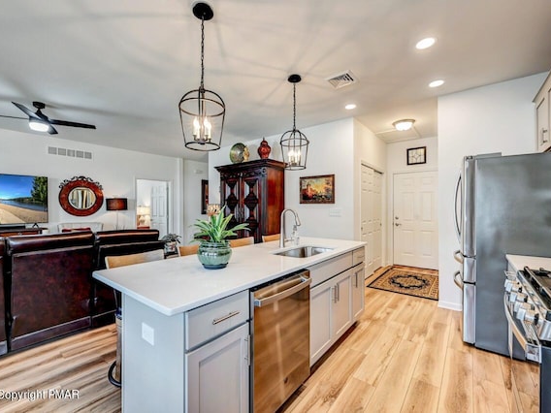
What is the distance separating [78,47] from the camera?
2.24 metres

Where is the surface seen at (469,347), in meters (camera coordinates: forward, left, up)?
(2.46, -1.78, -1.30)

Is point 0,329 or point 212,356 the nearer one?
point 212,356

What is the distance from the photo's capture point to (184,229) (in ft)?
24.4

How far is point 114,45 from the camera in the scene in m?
2.23

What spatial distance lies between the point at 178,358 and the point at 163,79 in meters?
2.82

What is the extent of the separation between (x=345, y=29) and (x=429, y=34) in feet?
2.30

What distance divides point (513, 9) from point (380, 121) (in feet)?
8.01

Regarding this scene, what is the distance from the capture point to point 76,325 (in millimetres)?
2573

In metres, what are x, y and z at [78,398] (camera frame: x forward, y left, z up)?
(1.76, 1.37, -1.33)

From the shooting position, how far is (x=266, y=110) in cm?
381

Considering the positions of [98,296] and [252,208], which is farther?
[252,208]

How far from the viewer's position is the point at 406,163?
5504mm

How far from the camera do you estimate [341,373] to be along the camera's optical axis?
207cm

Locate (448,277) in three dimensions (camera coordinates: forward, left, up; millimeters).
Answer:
(3371, -2180, -901)

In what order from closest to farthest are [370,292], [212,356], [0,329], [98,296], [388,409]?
[212,356], [388,409], [0,329], [98,296], [370,292]

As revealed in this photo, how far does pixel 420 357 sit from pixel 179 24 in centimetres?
339

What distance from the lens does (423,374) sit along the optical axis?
81.8 inches

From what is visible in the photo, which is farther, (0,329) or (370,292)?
(370,292)

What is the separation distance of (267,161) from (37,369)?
3693 mm

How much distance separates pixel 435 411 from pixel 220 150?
541cm

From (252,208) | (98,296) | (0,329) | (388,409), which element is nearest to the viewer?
(388,409)

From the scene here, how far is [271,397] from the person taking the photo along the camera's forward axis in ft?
5.18
